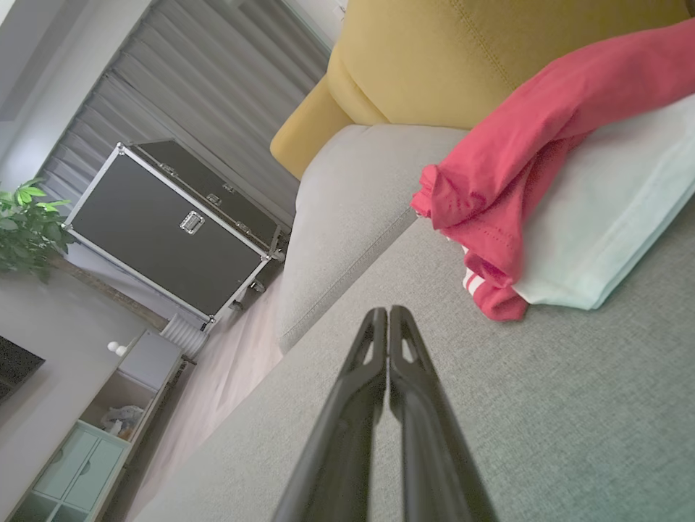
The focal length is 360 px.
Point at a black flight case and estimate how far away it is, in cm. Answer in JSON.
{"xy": [174, 224], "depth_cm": 244.6}
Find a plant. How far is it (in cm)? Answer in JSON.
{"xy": [11, 229], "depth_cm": 244.7}
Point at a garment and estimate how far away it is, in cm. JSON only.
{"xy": [601, 167], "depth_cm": 18.2}
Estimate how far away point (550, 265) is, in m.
0.19
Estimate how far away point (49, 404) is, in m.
2.21
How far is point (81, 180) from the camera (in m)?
3.21
